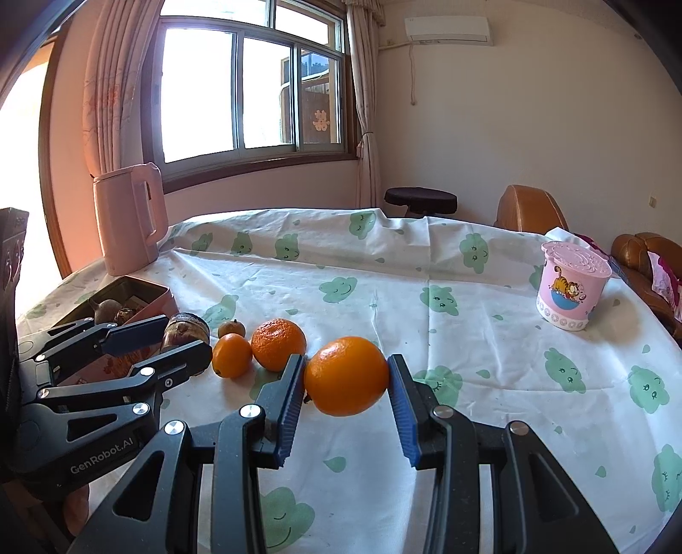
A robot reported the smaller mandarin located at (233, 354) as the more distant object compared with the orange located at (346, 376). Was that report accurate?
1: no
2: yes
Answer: 2
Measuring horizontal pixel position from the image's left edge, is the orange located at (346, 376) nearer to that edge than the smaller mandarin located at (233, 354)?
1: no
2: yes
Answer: 1
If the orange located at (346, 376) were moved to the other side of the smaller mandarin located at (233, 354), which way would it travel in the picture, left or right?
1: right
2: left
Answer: 2
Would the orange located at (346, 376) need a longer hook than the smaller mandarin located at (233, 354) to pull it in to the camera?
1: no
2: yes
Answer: 1
